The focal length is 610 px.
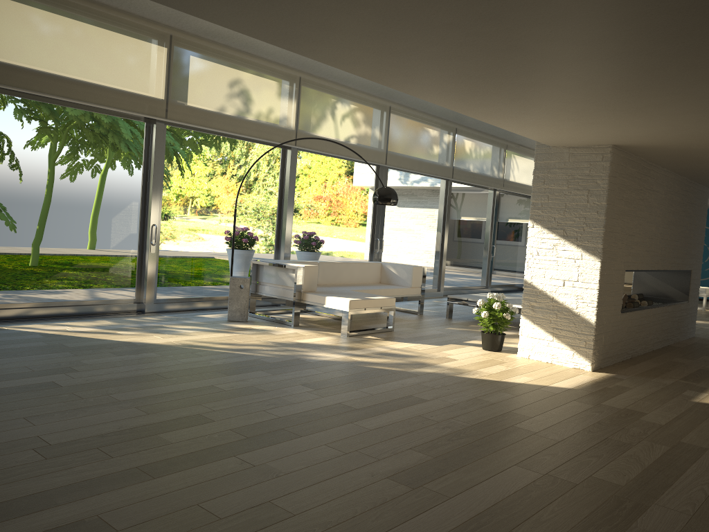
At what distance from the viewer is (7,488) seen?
232 cm

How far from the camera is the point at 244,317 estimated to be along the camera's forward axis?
657 centimetres

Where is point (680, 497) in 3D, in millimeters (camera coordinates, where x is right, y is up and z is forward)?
(1440, -1053, 2707)

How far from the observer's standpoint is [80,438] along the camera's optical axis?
288 centimetres

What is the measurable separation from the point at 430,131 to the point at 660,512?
822 cm

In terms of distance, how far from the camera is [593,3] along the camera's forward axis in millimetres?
2241

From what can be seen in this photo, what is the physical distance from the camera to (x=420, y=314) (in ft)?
27.1

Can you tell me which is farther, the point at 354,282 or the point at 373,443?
the point at 354,282

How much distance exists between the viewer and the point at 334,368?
470 centimetres

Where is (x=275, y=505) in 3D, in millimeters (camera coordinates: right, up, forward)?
(-300, -943, 2343)

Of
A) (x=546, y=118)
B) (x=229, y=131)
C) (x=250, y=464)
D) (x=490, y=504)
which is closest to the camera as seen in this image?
(x=490, y=504)

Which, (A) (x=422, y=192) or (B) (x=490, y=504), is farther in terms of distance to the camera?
(A) (x=422, y=192)

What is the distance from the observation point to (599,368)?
17.8ft

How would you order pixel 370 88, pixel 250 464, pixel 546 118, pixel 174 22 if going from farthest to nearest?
1. pixel 370 88
2. pixel 174 22
3. pixel 546 118
4. pixel 250 464

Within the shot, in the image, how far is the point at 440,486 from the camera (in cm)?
263

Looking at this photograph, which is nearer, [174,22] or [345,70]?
[345,70]

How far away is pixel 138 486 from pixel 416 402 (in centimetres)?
197

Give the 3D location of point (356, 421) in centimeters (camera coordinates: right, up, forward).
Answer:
(1, -92, 344)

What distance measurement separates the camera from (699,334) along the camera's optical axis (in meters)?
8.31

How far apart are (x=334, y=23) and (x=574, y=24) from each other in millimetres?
993

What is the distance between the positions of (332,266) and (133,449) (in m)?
4.99

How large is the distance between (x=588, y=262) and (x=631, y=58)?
276 cm

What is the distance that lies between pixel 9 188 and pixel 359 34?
4.30 m
